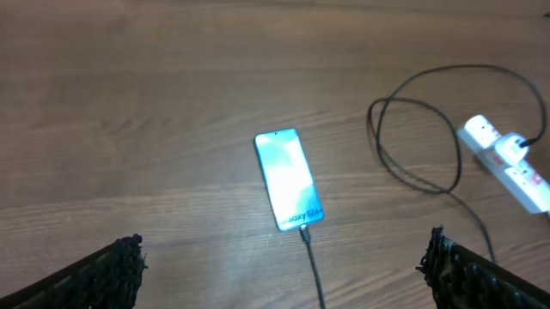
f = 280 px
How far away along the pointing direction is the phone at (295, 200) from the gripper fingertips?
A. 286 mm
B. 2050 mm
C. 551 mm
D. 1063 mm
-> A. 286 mm
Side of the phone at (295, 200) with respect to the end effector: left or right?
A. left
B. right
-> B. right
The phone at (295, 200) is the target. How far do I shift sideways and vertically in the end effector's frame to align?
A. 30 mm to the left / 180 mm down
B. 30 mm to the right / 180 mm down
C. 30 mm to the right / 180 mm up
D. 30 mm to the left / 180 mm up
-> B. 30 mm to the right / 180 mm down
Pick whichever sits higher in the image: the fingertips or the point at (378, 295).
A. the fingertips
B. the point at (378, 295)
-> A. the fingertips
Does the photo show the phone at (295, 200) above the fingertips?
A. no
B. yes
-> B. yes
